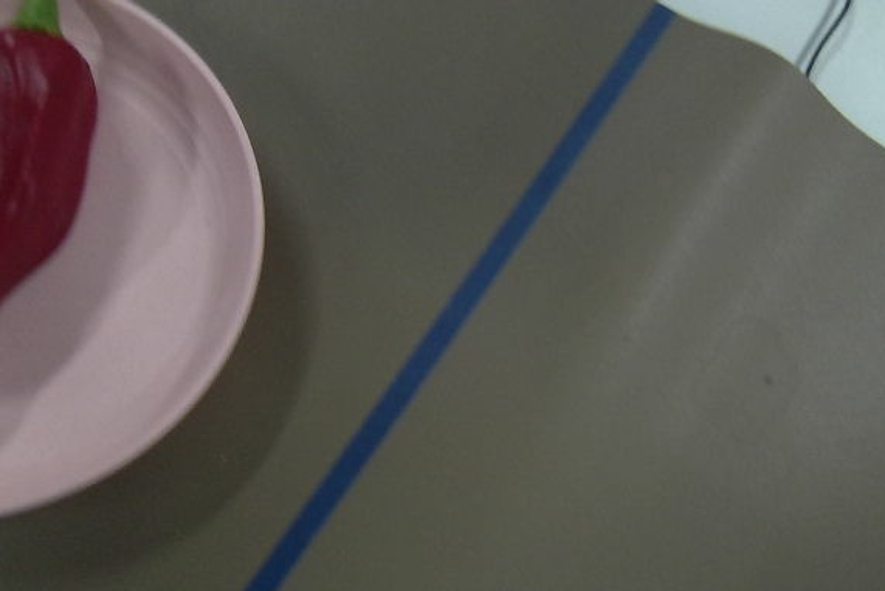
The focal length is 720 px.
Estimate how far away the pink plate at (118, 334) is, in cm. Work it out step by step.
True size: about 16.3 cm
Edges: (90, 483), (180, 39)
Size in pixels = sqrt((180 - 90)^2 + (483 - 39)^2) = 453 px
Distance = focal length * true size / size in pixels = 720 * 16.3 / 453 = 25.9 cm
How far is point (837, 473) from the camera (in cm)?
28.3
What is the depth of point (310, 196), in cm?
28.2
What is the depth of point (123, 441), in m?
0.259
